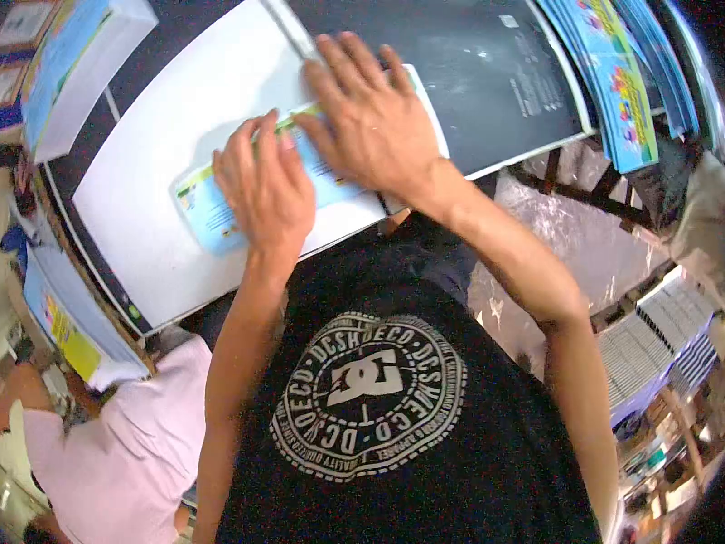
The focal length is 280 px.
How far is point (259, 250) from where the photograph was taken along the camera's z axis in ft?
0.881

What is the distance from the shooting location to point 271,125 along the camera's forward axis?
0.235m

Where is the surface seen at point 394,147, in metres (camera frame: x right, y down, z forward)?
(0.027, -0.100, 0.207)

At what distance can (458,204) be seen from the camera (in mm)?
222

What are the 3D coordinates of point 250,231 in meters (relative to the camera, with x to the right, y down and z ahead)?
(-0.113, -0.042, 0.264)

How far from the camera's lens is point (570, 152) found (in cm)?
90.3

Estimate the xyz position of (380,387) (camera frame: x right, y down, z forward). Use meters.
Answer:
(0.017, 0.103, 0.234)

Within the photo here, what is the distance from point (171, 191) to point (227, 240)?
0.113 meters

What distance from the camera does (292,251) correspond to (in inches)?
10.89

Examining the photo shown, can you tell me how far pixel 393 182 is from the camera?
0.723 feet

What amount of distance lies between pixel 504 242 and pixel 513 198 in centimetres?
100.9

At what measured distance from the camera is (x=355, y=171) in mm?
223

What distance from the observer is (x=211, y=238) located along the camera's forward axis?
308 millimetres

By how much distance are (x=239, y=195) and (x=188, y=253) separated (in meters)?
0.163

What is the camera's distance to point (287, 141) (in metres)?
0.239

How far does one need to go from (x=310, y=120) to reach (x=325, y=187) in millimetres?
72
